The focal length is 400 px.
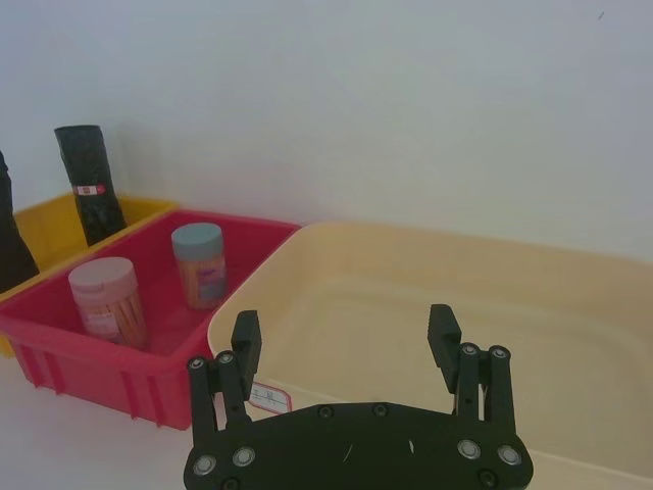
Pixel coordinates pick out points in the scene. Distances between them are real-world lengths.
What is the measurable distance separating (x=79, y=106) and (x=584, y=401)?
2.100 feet

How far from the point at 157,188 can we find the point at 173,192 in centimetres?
2.6

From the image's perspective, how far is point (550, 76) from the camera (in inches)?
13.13

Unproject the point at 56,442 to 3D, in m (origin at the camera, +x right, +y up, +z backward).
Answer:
(-0.194, -0.141, -0.284)

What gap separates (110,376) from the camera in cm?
27.9

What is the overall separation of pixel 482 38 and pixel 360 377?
30.6 cm

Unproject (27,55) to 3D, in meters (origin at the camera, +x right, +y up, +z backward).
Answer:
(-0.387, 0.243, -0.510)

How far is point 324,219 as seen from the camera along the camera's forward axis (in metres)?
0.463

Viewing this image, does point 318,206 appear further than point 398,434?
Yes

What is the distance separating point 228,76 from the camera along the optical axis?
432mm

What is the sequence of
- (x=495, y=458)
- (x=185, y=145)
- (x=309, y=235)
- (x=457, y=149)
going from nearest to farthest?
(x=495, y=458), (x=457, y=149), (x=309, y=235), (x=185, y=145)

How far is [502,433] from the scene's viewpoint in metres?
0.107

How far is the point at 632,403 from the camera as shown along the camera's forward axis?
12.21 inches

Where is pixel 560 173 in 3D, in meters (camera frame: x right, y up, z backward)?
(0.212, 0.065, -0.363)

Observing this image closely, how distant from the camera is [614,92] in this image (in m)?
0.322

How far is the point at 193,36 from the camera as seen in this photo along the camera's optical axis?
16.77 inches

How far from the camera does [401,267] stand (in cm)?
43.9

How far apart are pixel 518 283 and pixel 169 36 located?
0.455 m

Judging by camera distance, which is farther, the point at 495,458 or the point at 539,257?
the point at 539,257

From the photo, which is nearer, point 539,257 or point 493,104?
point 493,104

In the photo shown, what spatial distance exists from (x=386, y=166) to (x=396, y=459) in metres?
0.343

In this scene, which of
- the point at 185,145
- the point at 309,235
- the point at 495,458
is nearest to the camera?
the point at 495,458

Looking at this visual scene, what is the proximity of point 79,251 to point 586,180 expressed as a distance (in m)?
0.596
